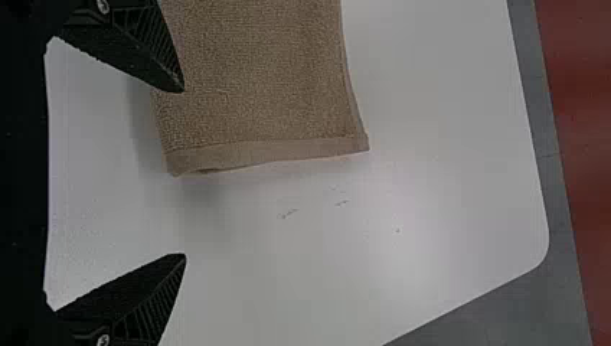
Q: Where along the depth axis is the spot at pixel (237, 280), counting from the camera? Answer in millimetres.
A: Approximately 240 mm
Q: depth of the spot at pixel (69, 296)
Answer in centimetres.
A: Approximately 19.8 cm
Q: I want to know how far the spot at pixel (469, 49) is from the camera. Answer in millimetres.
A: Approximately 345 mm
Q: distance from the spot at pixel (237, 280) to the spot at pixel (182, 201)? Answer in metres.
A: Approximately 0.073 m
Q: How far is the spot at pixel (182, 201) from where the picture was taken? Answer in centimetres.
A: Approximately 22.7 cm
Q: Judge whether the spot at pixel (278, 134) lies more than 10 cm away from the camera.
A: Yes
